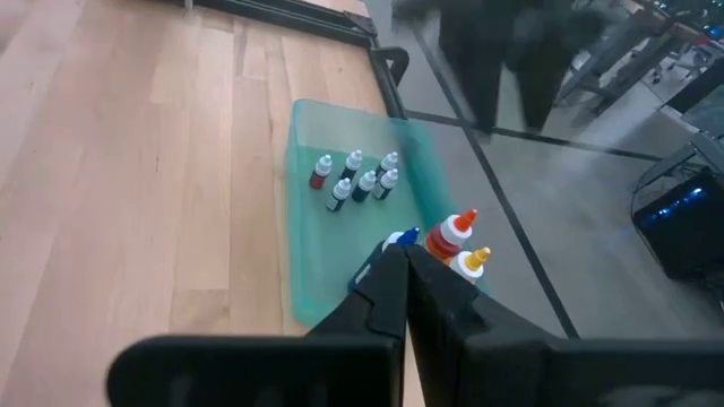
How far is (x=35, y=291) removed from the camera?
10.91 inches

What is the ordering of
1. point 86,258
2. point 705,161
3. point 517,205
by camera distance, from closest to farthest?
point 86,258
point 517,205
point 705,161

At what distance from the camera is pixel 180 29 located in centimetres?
53.6

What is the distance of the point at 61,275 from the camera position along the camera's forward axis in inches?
11.41

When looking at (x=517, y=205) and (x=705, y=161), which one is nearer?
(x=517, y=205)

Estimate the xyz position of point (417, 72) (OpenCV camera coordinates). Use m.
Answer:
(0.429, -0.963, 2.737)

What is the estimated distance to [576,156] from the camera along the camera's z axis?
2.83 meters

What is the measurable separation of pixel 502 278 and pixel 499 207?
487 millimetres

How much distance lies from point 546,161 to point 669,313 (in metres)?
1.16

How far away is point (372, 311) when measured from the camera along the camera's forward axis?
0.07 meters

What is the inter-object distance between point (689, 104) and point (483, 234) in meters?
3.29

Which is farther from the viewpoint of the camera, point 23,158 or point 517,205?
point 517,205

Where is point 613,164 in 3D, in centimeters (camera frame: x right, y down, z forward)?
(208.9, -30.5, 299.3)

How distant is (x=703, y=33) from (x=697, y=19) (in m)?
0.15

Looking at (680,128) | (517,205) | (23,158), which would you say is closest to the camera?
(23,158)

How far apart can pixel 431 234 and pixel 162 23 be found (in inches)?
19.43

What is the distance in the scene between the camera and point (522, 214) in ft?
6.94

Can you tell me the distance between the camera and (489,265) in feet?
5.76

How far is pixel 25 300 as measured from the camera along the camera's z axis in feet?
0.89

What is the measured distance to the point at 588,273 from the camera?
6.559ft

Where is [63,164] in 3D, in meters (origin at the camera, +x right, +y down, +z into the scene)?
(-0.284, -0.035, 0.346)

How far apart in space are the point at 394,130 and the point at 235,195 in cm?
22.0

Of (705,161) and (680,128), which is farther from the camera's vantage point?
(680,128)
